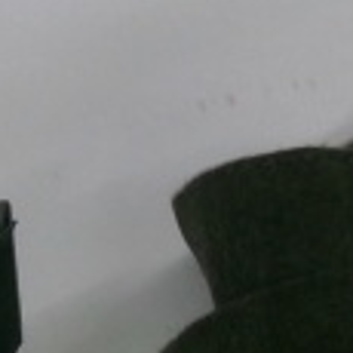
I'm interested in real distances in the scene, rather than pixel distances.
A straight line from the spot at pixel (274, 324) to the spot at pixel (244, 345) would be 0.2 inches long.
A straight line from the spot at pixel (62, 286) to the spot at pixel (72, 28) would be 2.5 inches long.
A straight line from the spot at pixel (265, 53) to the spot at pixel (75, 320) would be 2.9 inches long.
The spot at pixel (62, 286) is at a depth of 4.8 inches.
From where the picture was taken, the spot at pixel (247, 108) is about 5.6 inches away.
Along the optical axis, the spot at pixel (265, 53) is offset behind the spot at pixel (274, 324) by 2.4 inches.
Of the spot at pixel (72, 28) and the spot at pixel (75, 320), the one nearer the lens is the spot at pixel (75, 320).
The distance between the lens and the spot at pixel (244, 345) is 3.4 inches.
